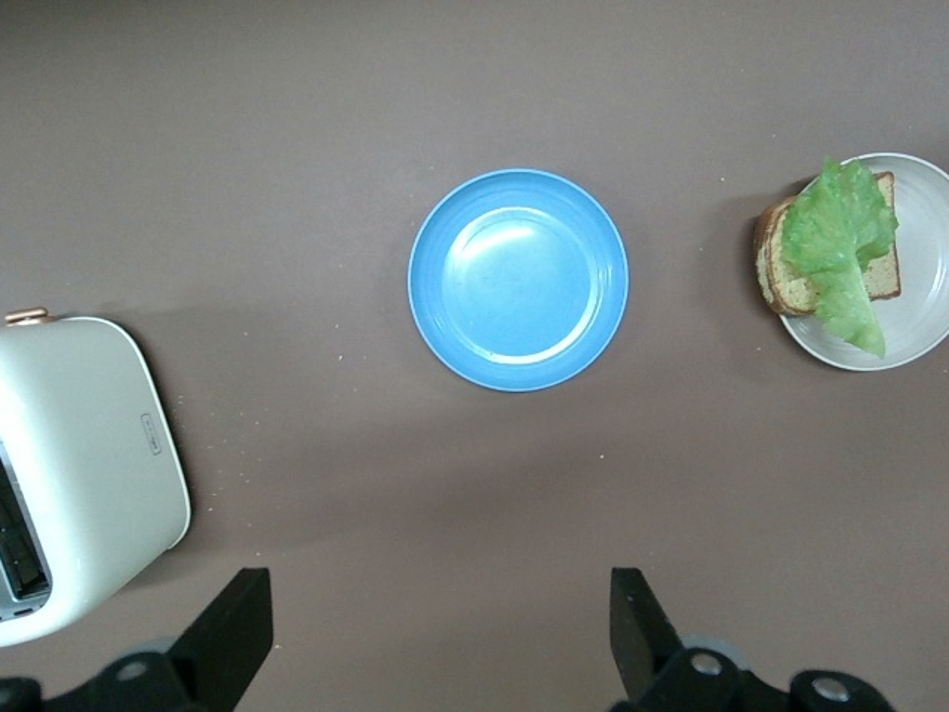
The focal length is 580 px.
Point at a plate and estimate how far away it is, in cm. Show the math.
Location: (519, 270)
Edges: (518, 169), (518, 390)
Size in the image = 390 − 169 = 221 px
Physical size ≈ 19.8 cm
Distance = focal length × physical size ÷ size in the image = 580 × 19.8 ÷ 221 = 52.0 cm
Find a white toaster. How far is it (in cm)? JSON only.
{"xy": [94, 493], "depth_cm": 41.8}
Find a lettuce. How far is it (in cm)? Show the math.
Location: (838, 223)
Edges: (830, 331), (845, 165)
Size in the image = √((845 − 830)² + (331 − 165)²) = 167 px
Physical size ≈ 14.4 cm
Distance = focal length × physical size ÷ size in the image = 580 × 14.4 ÷ 167 = 50.0 cm
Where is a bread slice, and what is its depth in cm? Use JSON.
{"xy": [789, 292], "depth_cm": 50.1}
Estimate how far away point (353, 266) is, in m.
0.533
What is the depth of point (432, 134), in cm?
52.0
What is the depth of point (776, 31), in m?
0.516
